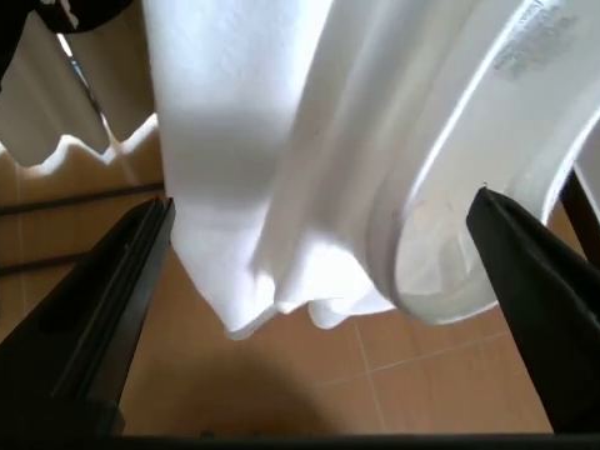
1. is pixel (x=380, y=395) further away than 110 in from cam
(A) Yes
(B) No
(B) No
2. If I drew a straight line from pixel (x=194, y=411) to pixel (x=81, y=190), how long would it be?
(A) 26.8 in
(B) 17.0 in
(A) 26.8 in
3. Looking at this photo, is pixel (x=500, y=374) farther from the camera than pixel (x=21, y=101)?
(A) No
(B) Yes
(B) Yes
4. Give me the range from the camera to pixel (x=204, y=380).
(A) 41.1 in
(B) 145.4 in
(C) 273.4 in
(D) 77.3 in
(A) 41.1 in
